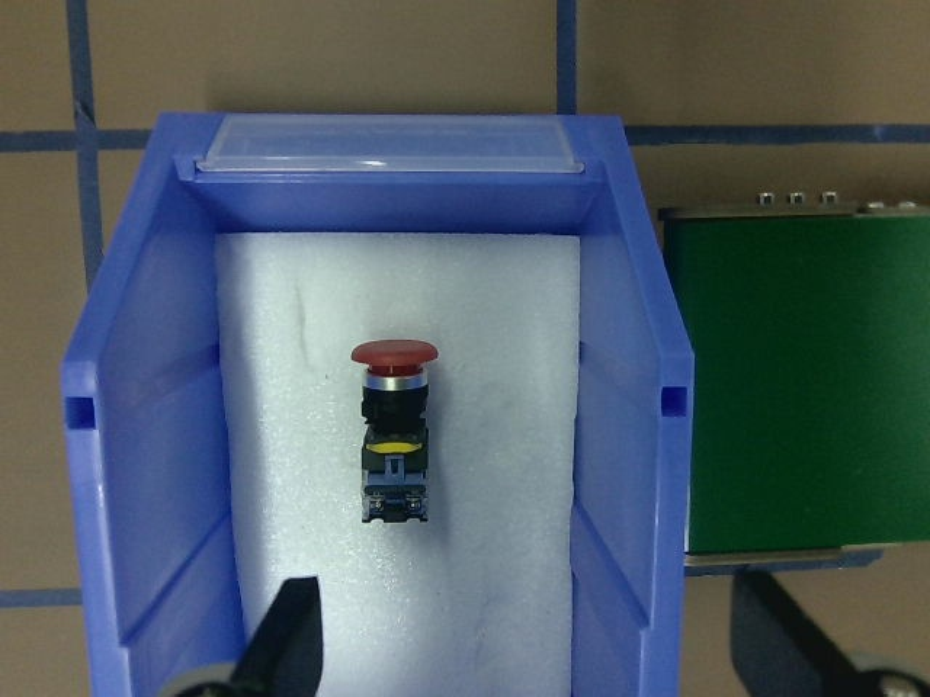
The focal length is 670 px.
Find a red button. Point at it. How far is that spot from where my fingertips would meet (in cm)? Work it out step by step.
Where the fingertips would meet: at (521, 592), depth ≈ 16.0 cm
Red button: at (388, 356), depth ≈ 28.0 cm
Forward = object depth - fingertip depth = 28.0 - 16.0 = 12.0 cm
Right of the fingertips ≈ -4.6 cm
Down from the fingertips ≈ -5.5 cm
Total distance = √(forward² + right² + down²) = √(12.0² + (-4.6)² + (-5.5)²) = 14.0 cm
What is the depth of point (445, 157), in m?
0.272
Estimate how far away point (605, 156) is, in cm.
27.7
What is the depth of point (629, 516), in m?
0.252
